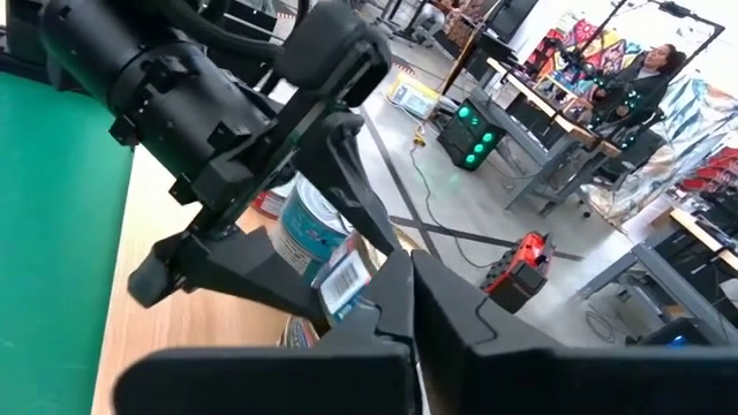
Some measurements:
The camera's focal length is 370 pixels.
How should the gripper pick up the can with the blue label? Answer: Grasp it firmly around its sides
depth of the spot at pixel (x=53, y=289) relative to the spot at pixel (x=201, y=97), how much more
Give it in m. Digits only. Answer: 0.10
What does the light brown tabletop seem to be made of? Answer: Wood or a wood-look material
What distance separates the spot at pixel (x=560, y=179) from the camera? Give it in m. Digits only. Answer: 3.36
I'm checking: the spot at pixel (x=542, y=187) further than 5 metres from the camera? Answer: no
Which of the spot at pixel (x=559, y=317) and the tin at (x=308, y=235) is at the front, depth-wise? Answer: tin at (x=308, y=235)
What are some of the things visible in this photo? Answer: Robot arm, gripper, cans, table, cables, a person
